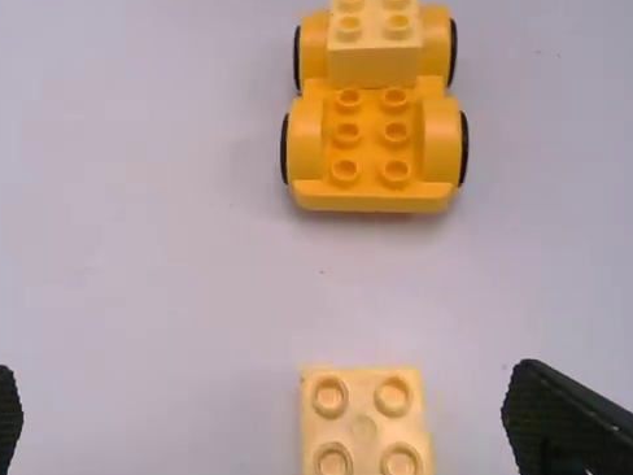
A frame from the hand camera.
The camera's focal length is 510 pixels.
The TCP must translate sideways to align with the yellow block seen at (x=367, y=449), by 1 inch right.
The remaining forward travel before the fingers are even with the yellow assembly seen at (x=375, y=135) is 4 inches.
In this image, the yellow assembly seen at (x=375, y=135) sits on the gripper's right.
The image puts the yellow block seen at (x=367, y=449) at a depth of 5 inches.
